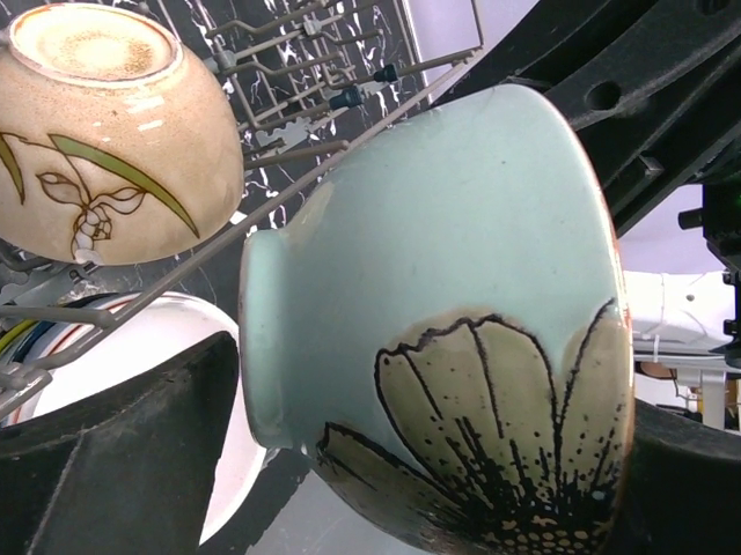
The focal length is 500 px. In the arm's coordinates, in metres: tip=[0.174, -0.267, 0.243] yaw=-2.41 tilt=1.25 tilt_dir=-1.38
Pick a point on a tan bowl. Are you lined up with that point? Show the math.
Tan bowl: at (98, 138)
Where the gripper would land, going straight down: (134, 333)
Offset right in the image ≈ -0.035 m
Offset up in the image ≈ 0.069 m
Image right, in the arm's axes = (cos(yaw), sin(yaw)) = (cos(-2.41), sin(-2.41)) = (-0.744, -0.668)
Image up, in the arm's axes = (-sin(yaw), cos(yaw)) = (0.668, -0.744)
Move = offset right × image right + offset up × image up = -0.035 × (-0.744, -0.668) + 0.069 × (0.668, -0.744) = (0.072, -0.028) m
Target = tip + move = (0.174, -0.267) + (0.072, -0.028) = (0.246, -0.295) m
Distance to move = √(0.072² + (-0.028)²) = 0.077 m
Lined up (within 0.02 m)? 0.077 ≥ 0.02, so no
